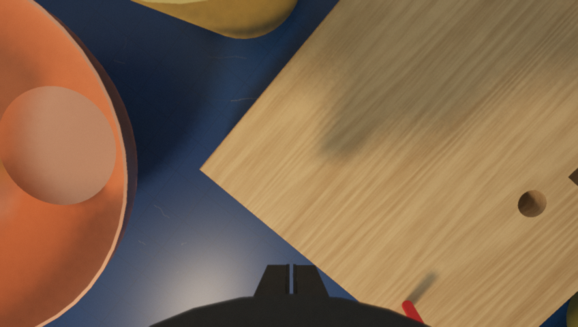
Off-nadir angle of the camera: 9°
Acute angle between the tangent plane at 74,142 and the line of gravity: 90°
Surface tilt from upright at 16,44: 35°
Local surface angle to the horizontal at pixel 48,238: 52°
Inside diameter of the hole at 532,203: 1.2 cm
